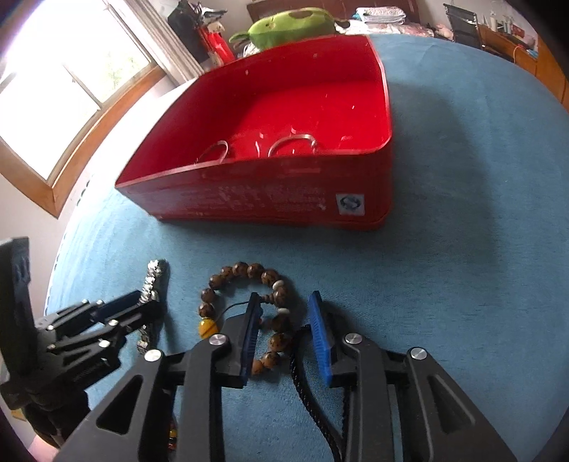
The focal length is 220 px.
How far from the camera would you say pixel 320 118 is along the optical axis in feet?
0.657

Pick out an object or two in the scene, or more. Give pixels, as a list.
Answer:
- bracelet [248,272]
- green plush toy [292,25]

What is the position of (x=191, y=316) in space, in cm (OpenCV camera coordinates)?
(-7.3, 5.9, 15.5)

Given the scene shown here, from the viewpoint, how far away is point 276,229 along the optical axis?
0.161 metres

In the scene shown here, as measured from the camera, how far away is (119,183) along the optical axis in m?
0.179

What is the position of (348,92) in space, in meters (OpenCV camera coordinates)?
(0.077, -0.181, 0.209)

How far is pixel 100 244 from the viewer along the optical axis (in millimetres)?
268

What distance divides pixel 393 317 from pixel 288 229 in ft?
0.307

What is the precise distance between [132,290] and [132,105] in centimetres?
173.6

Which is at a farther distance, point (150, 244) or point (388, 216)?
point (150, 244)

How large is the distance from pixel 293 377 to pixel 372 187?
0.376 feet

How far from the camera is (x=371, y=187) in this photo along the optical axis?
0.098 meters

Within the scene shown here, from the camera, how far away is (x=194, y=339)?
14.6 centimetres

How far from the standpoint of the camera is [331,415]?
9.6cm

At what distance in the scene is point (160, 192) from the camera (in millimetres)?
154

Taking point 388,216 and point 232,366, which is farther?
point 388,216

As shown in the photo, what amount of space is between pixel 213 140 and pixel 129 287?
8.09 inches

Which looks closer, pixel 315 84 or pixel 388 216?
pixel 388 216
